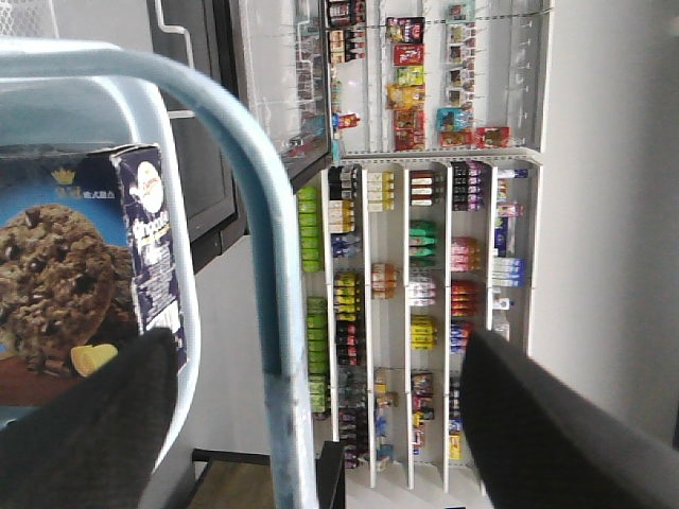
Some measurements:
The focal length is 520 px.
Is the gripper pointing at the blue basket near (255,159) tightly enough, meaning within 3 cm? (Y/N) -> N
Checking alignment with the cookies near (65,266): does the arm go left or right? -> left
By how much should the gripper move forward to bring its tips level with the cookies near (65,266)? -> 12 cm
